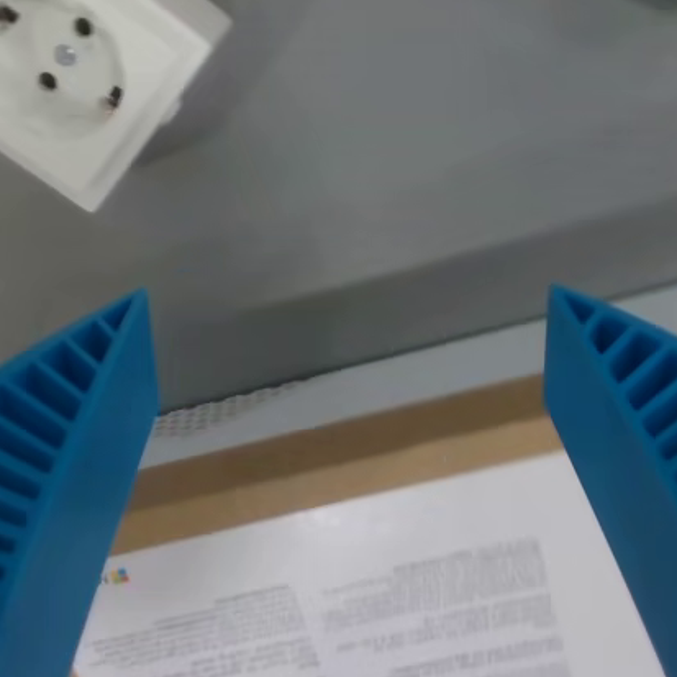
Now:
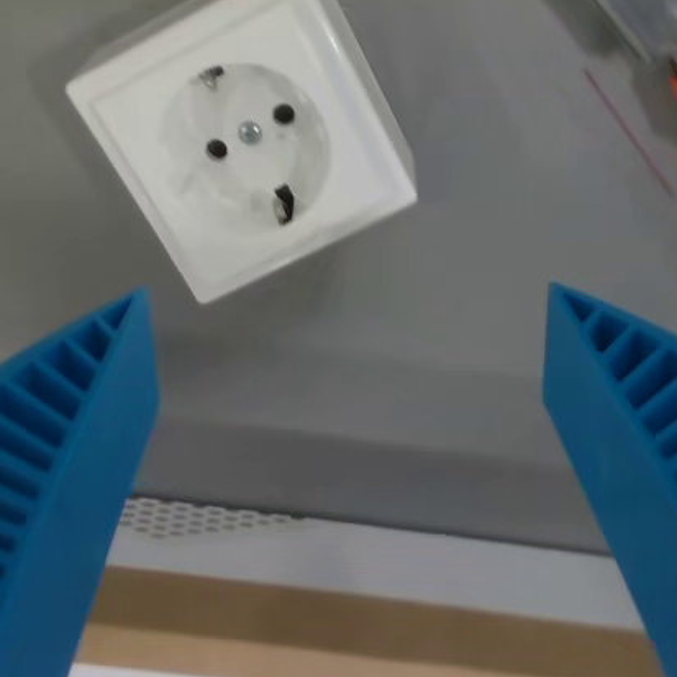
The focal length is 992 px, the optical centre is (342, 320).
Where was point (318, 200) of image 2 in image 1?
[127, 83]
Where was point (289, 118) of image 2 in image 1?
[88, 28]
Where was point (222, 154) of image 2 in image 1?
[53, 84]
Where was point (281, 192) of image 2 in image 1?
[113, 93]
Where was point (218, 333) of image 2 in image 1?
[159, 247]
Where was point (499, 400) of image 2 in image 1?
[421, 204]
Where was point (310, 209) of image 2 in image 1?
[125, 93]
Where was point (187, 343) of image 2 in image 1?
[139, 266]
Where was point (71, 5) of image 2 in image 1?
out of view
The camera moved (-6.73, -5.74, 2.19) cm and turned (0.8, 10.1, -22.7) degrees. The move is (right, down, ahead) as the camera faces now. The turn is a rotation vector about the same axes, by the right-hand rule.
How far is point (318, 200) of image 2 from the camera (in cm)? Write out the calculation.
Match in image 1: (127, 83)
Lens distortion: small
Corrected for the turn = (127, 83) rotated by (-0.8, -10.1, 22.7) degrees = (54, -16)
Disparity in x = 54 - 318 = -264 px
Pixels from centre = 54 - 342 = -288 px
Depth = (focal length * move right - pixels from centre * move ahead) / disparity = (992 * (-6.73) - (-288) * 2.19) / (-264) = (-6676.16 - (-630.72)) / (-264) = -6045.44 / (-264) = 22.9 cm
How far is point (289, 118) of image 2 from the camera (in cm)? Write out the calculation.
Match in image 1: (88, 28)
Lens distortion: small
Corrected for the turn = (88, 28) rotated by (-0.8, -10.1, 22.7) degrees = (38, -86)
Disparity in x = 38 - 289 = -251 px
Pixels from centre = 38 - 342 = -304 px
Depth = (focal length * move right - pixels from centre * move ahead) / disparity = (992 * (-6.73) - (-304) * 2.19) / (-251) = (-6676.16 - (-665.76)) / (-251) = -6010.4 / (-251) = 23.9 cm
